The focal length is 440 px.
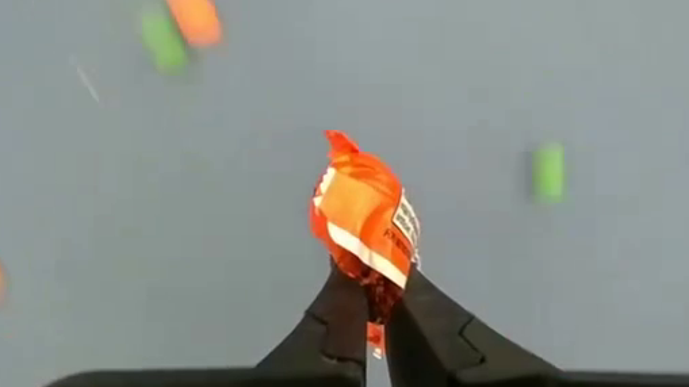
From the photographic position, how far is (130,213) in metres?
0.168

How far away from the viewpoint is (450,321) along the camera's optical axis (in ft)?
0.239

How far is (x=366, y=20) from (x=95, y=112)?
10.9cm

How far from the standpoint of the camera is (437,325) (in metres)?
0.071

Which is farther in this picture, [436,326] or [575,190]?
[575,190]

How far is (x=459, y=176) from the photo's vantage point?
0.174 m

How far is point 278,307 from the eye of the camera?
6.80 inches

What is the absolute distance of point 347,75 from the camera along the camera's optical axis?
0.556 feet

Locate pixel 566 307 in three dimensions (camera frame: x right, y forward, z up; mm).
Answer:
(91, 178, -47)

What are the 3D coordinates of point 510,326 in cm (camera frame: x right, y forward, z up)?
(6.8, 17.8, -5.4)

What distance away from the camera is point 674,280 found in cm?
18.0

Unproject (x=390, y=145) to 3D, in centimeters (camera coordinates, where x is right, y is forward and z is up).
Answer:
(1.8, 17.2, 1.9)

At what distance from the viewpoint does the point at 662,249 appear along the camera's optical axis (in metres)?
0.179

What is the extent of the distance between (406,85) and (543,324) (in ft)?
0.365

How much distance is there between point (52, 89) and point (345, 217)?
140mm

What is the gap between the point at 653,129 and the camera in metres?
0.177

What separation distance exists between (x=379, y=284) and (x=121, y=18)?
146 mm

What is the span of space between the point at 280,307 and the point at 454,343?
0.385 ft

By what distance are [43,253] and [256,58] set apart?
11.2 cm

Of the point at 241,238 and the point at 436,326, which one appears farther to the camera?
the point at 241,238
